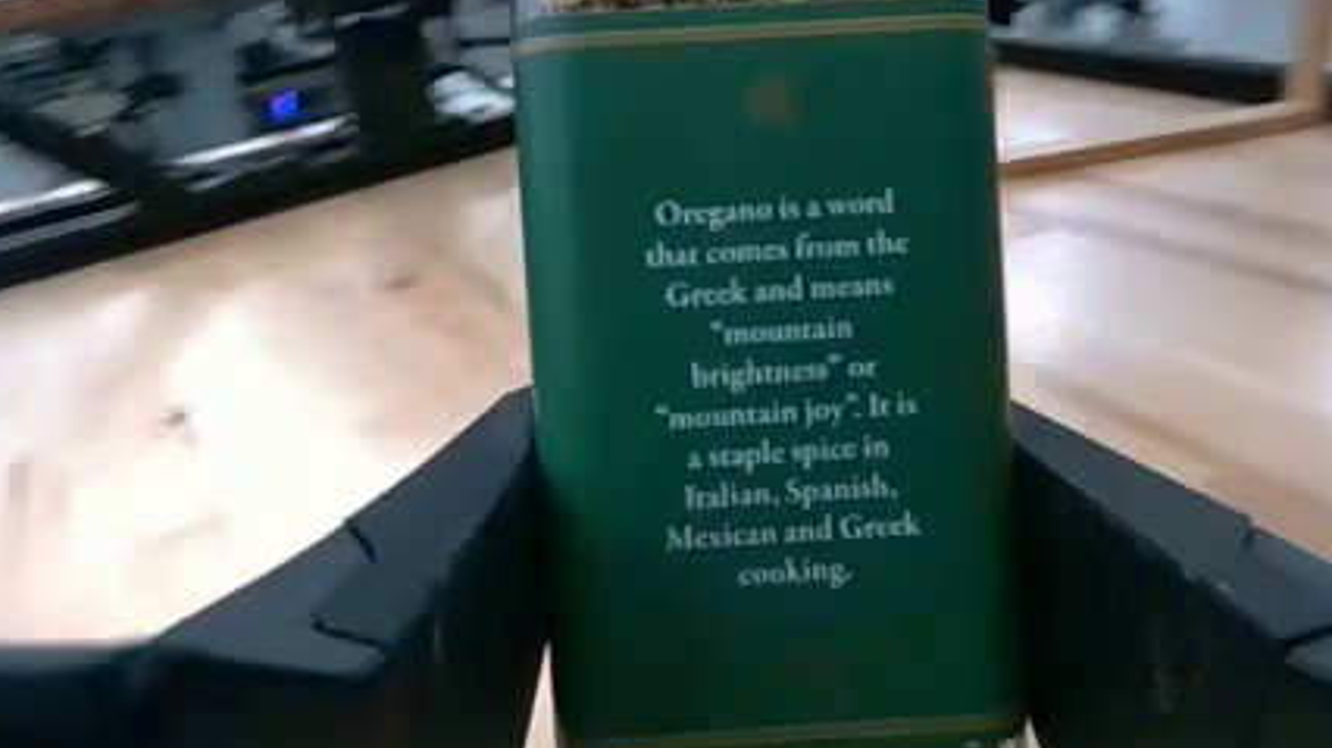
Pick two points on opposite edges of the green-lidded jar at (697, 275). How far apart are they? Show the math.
True size ~ 4.0 cm
Edges: (529, 284), (997, 260)
Size in the image = sqrt((997 - 529)**2 + (284 - 260)**2) = 469 px
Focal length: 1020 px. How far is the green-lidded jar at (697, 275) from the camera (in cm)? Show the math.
Distance = focal length * true size / size in the image = 1020 * 4.0 / 469 = 8.7 cm
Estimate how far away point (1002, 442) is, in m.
0.09
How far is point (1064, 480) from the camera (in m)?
0.08
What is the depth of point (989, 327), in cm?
8.7
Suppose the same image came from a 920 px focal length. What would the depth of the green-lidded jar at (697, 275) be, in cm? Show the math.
Distance = focal length * true size / size in the image = 920 * 4.0 / 469 = 7.8 cm
